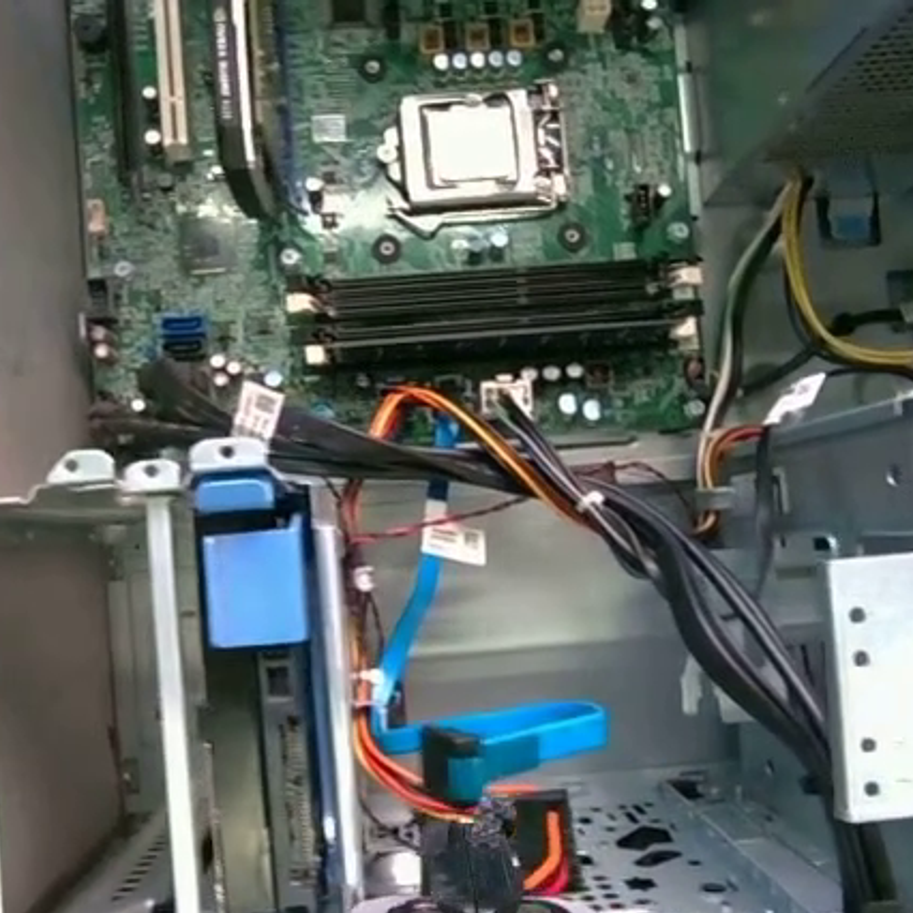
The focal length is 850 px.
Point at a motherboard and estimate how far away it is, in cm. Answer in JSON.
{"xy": [354, 198], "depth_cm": 33.9}
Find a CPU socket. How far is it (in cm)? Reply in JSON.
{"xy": [464, 151], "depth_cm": 33.6}
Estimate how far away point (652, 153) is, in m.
0.342
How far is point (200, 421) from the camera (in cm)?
27.7
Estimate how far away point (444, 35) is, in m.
0.340
